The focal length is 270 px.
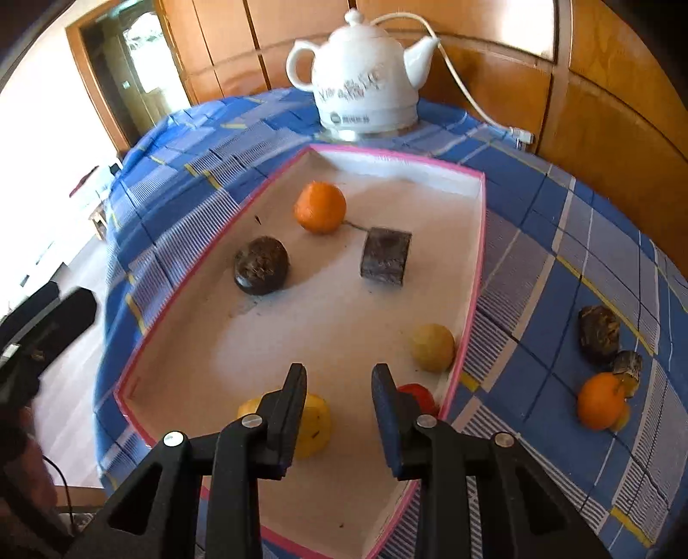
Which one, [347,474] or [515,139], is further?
[515,139]

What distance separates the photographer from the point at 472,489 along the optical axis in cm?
10.6

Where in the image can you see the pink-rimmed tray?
(469,275)

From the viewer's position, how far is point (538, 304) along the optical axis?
0.528ft

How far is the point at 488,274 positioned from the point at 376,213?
107mm

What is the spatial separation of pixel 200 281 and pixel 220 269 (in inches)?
0.89

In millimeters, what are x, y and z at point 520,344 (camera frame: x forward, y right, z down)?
(148, 124, 30)

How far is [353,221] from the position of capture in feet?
0.709

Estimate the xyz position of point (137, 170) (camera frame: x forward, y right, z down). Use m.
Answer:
(0.477, -0.525, -0.339)

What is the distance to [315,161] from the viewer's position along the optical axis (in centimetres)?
26.1

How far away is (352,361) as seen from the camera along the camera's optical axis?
0.506ft

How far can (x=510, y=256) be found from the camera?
0.185 metres

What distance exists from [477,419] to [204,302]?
0.211 metres

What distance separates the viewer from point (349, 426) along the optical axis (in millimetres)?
135

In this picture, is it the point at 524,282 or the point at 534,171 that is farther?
the point at 534,171

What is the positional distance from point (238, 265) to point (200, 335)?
60mm

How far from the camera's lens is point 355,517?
0.348 feet

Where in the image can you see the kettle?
(366, 73)
